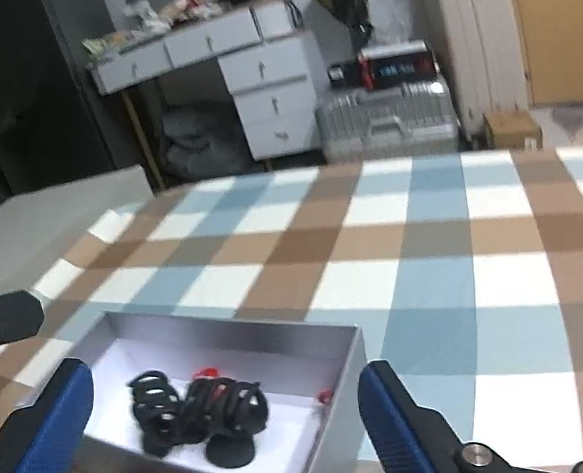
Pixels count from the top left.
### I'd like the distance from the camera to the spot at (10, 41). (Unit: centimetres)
Depth: 166.1 cm.

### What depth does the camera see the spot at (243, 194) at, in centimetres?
Somewhere near 57.9 cm.

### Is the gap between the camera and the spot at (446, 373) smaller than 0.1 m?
no

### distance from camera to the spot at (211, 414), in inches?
8.2 in.

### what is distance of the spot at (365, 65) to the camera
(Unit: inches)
Roughly 52.1 in from the viewpoint.

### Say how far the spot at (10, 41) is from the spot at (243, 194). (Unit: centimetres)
approx 193.5 cm

